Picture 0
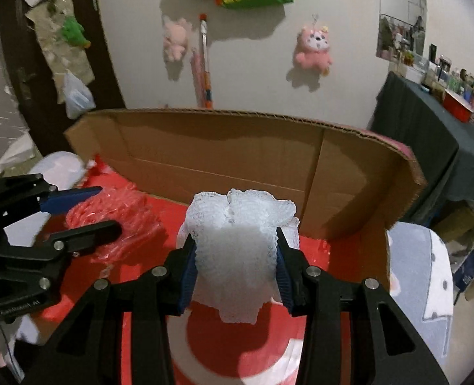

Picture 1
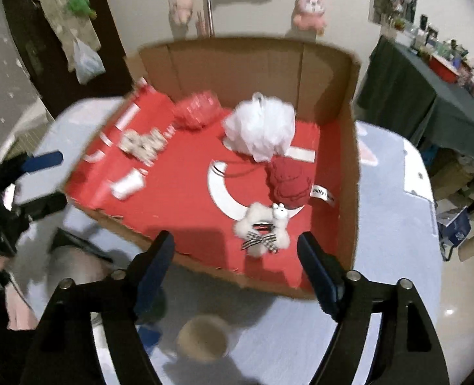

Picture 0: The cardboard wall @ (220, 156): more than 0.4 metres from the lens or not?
no
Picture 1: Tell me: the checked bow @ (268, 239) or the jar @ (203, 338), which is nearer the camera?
the jar
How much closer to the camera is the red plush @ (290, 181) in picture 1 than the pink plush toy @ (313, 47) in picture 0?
0.473 metres
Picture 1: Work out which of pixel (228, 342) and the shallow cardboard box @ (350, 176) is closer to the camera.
pixel (228, 342)
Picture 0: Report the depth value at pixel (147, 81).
about 1.188 metres
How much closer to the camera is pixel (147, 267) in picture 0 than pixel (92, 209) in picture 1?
0.034 metres
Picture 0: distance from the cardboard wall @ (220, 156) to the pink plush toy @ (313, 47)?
about 0.882 metres
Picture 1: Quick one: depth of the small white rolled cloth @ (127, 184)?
about 0.248 metres
